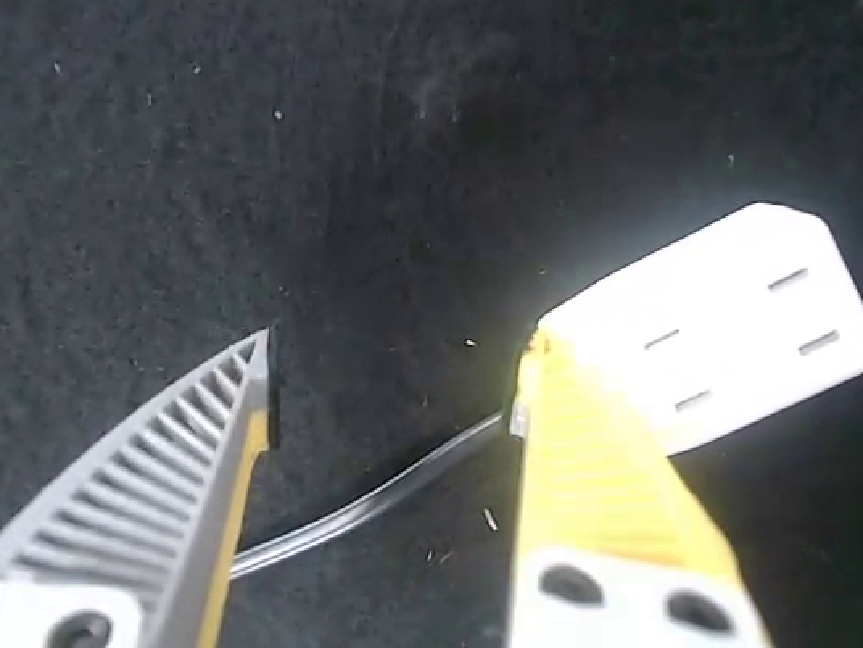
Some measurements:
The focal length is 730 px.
Can you estimate how wide the outlet socket actually is? In cm, please. Return JSON.
=> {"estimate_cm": 4.0}
